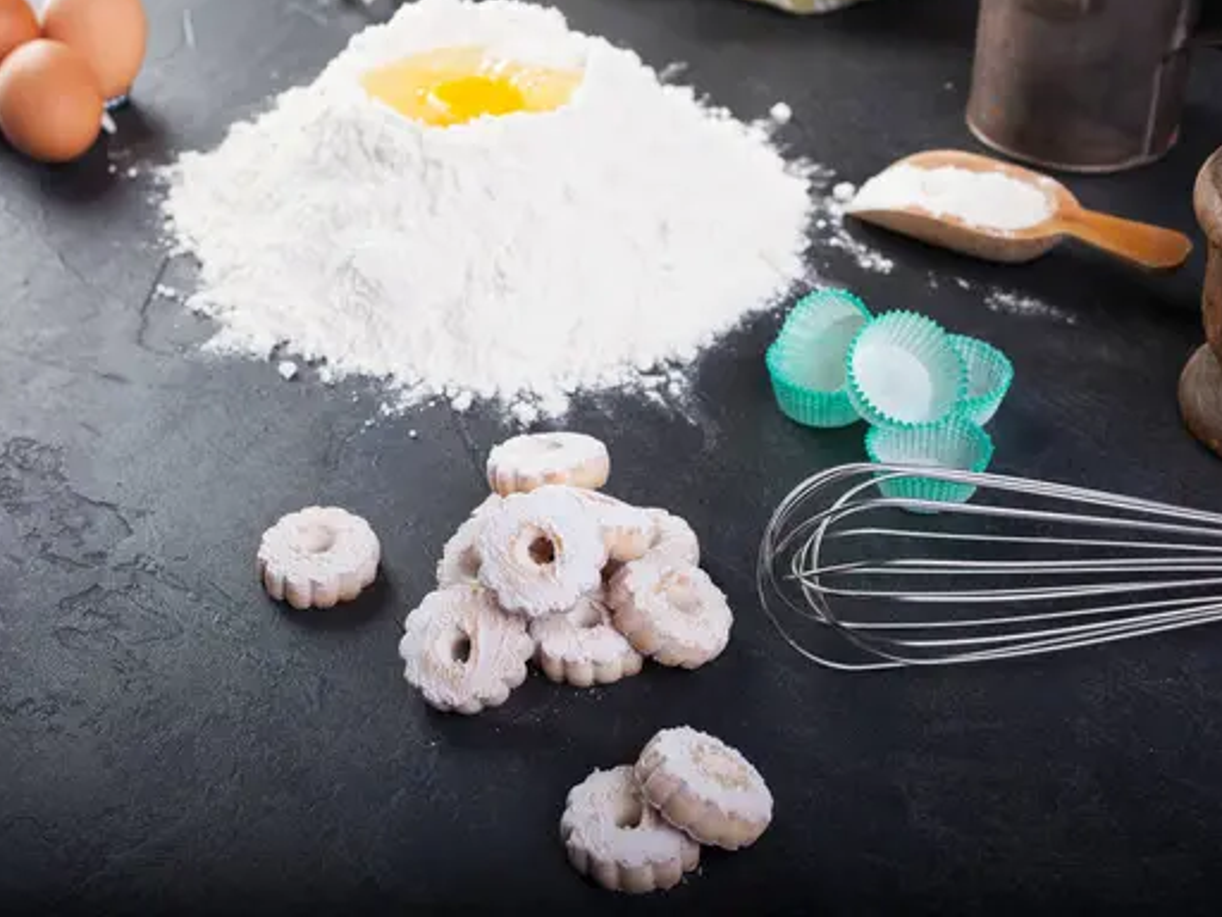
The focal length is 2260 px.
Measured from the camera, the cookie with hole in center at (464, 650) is 30in away.
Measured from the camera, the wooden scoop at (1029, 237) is 36in away.
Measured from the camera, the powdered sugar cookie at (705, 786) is 28in away.
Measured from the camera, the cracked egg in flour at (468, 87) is 38in away.
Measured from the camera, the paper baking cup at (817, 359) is 34in away.
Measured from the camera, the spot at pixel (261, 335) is 36in away.
